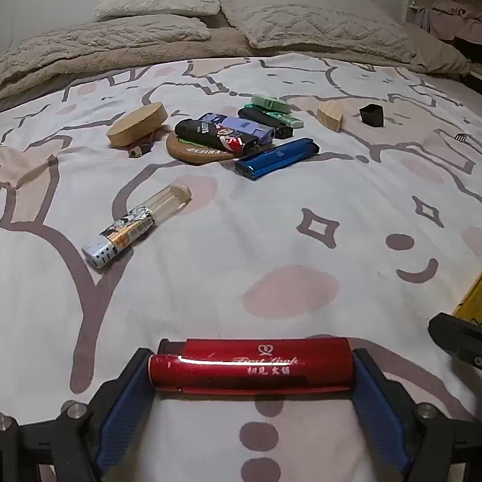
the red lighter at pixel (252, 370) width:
0.022 m
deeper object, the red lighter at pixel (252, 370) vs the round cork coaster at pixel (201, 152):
The round cork coaster
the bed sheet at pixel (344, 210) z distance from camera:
0.177 m
